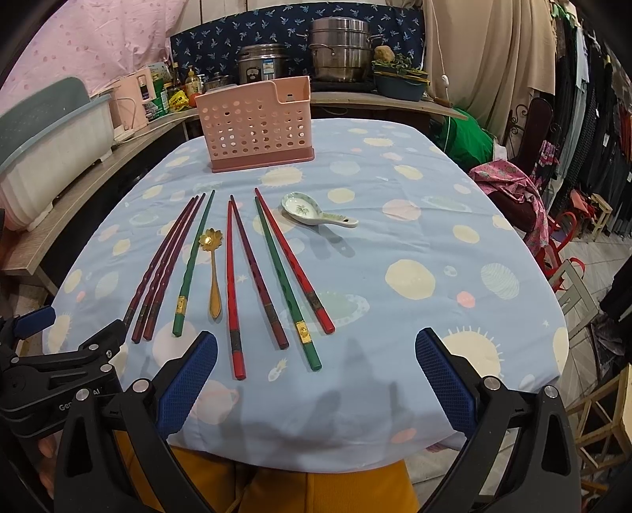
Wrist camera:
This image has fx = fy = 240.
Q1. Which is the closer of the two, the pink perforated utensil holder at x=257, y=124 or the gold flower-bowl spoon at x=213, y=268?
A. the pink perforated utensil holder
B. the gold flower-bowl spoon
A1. B. the gold flower-bowl spoon

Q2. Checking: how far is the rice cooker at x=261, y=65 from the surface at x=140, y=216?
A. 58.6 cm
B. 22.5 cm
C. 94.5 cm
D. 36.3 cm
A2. C. 94.5 cm

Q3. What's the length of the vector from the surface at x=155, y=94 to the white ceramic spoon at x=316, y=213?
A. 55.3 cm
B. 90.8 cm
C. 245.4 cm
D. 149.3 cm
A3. B. 90.8 cm

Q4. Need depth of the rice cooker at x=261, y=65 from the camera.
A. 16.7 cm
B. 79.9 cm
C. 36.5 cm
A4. B. 79.9 cm

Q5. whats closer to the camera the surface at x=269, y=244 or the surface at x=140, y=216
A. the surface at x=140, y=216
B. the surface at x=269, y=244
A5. B. the surface at x=269, y=244

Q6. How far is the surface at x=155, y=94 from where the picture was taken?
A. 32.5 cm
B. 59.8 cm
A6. B. 59.8 cm

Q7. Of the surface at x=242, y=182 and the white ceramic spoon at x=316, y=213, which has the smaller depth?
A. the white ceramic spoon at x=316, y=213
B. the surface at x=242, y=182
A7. A. the white ceramic spoon at x=316, y=213

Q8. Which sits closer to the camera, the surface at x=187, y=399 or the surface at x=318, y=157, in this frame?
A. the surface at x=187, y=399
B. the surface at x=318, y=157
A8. A. the surface at x=187, y=399

